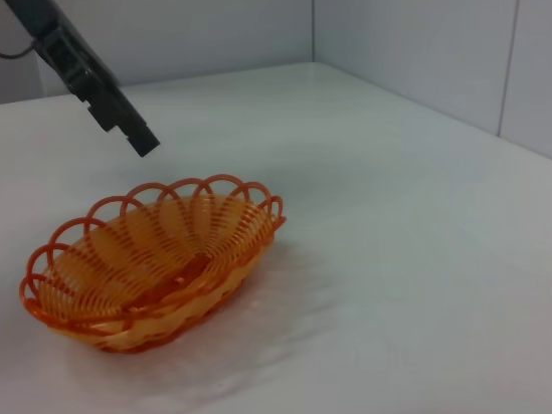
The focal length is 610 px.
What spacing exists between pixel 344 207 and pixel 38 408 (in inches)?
10.61

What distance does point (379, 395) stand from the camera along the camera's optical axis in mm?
303

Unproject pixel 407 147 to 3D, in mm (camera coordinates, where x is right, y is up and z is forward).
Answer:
(129, 59, 597)

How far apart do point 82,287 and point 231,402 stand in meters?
0.12

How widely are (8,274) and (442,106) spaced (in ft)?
1.57

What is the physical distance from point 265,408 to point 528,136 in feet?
1.32

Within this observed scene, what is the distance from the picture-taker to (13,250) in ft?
1.46

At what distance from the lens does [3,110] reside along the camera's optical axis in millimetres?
755

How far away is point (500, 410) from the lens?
0.29 m

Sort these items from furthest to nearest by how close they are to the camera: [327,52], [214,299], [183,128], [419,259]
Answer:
[327,52]
[183,128]
[419,259]
[214,299]

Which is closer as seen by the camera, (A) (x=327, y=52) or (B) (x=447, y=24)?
(B) (x=447, y=24)

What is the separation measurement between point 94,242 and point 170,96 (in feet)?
1.45

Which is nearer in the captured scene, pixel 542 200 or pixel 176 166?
pixel 542 200

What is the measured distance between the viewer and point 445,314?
36.0 centimetres

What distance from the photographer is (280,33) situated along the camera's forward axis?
0.89 metres

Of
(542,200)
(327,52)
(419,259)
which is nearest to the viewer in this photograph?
(419,259)

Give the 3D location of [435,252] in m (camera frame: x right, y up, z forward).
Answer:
(0.110, -0.032, 0.420)

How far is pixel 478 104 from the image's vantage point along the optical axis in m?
0.63

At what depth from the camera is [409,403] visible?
0.976ft

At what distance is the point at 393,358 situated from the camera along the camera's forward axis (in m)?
0.33

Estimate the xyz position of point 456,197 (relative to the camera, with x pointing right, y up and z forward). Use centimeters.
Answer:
(14.7, 0.8, 49.6)

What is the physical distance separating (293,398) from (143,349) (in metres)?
0.09

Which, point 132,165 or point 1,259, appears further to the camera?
point 132,165
